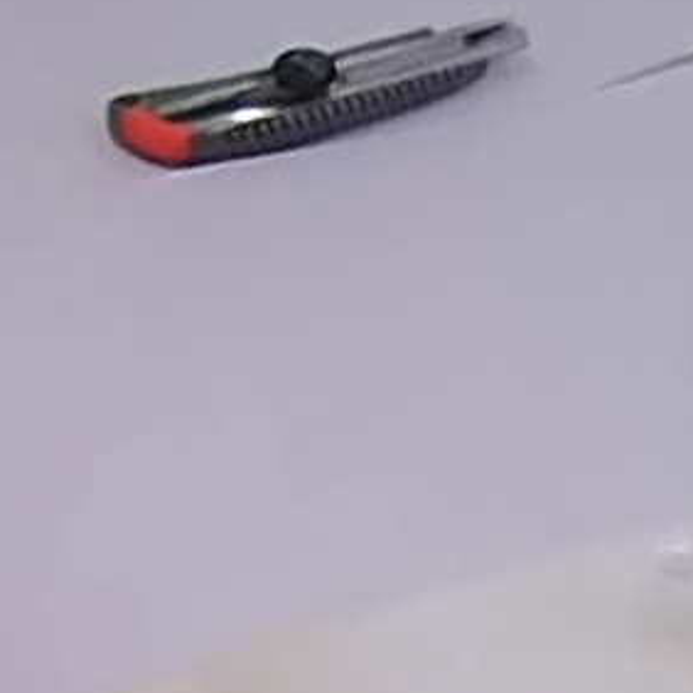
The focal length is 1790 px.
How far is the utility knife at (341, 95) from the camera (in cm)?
61.3
